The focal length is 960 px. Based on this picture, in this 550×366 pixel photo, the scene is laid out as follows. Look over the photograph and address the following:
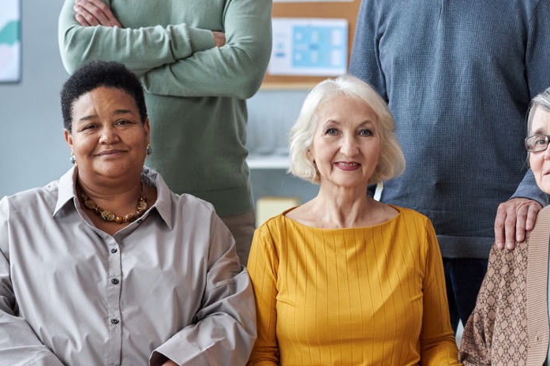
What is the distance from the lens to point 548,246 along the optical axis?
174 centimetres

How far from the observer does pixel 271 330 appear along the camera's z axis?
1.90 metres

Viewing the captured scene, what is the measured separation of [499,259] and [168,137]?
0.78 m

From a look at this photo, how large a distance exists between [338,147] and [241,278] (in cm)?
32

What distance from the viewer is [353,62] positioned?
2093 mm

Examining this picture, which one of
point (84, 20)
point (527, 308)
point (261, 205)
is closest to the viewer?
point (527, 308)

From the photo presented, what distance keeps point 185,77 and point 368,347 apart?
69cm

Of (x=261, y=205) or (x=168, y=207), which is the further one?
(x=261, y=205)

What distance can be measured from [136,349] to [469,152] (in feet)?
2.49

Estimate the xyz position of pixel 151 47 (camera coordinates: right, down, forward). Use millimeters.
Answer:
(-256, -283, 2018)

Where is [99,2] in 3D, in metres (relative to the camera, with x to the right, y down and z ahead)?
(-0.38, -0.39, 2.10)

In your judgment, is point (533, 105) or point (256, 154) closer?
point (533, 105)

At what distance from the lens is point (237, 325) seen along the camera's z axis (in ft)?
6.02

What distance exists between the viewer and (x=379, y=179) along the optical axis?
194cm

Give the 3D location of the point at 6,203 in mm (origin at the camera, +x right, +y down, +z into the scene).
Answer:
(-512, 39, 1891)

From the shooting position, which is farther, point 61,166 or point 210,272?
point 61,166

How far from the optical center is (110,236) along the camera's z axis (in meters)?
1.87

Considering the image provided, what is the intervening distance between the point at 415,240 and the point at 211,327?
0.43 meters

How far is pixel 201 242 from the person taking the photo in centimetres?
190

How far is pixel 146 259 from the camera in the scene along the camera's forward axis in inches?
73.3

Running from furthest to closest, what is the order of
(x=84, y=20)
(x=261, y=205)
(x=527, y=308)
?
(x=261, y=205), (x=84, y=20), (x=527, y=308)

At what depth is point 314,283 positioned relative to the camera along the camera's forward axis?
186cm

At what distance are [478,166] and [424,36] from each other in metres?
0.29
